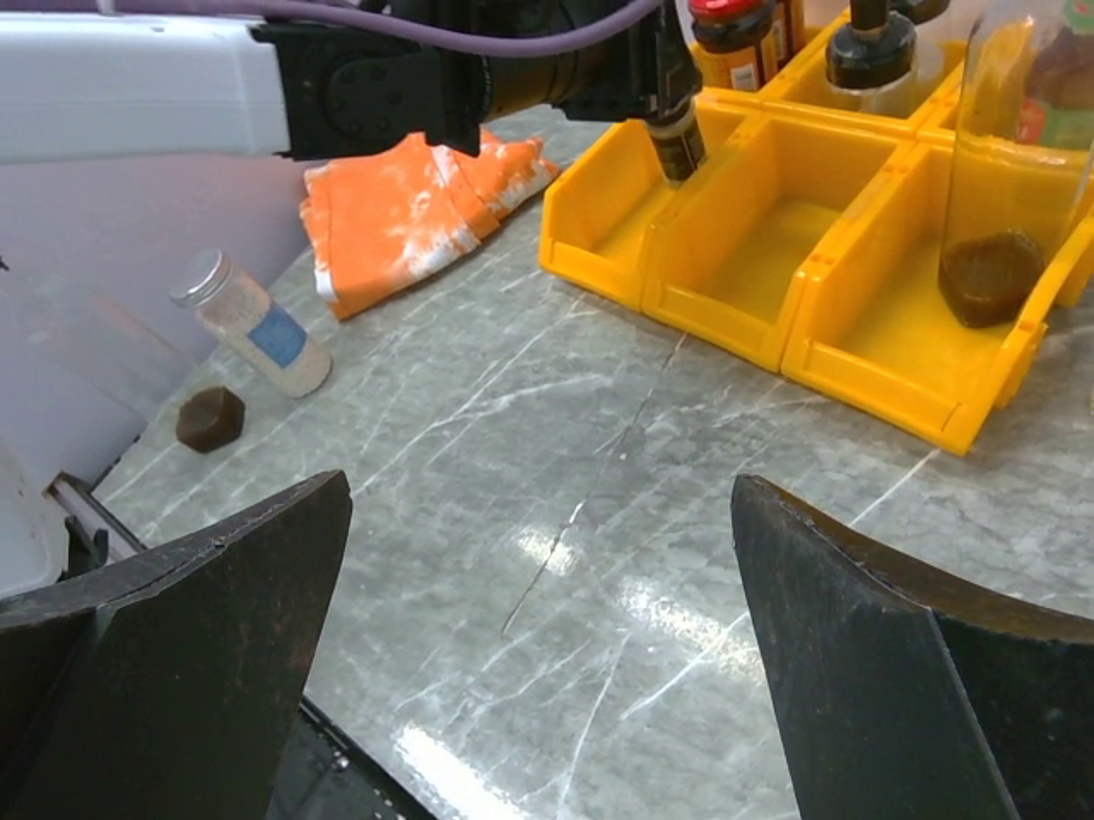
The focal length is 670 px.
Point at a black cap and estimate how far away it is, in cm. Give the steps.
Pixel: (867, 58)
Edge pixels: (828, 51), (913, 51)
Apparent span = 913 - 828 = 85 px
True span ≈ 5.5 cm
Depth = focal length · true span / apparent span = 670 · 5.5 / 85 = 43.4 cm
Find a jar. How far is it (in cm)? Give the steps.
Pixel: (229, 303)
Edge pixels: (189, 268), (322, 383)
Apparent span = √((322 - 189)² + (383 - 268)²) = 176 px
True span ≈ 15.1 cm
Depth = focal length · true span / apparent span = 670 · 15.1 / 176 = 57.5 cm
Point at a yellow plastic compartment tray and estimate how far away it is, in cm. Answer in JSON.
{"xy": [879, 342], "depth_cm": 46.0}
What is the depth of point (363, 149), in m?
0.32
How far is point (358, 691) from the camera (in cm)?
45.7
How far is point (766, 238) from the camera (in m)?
0.55
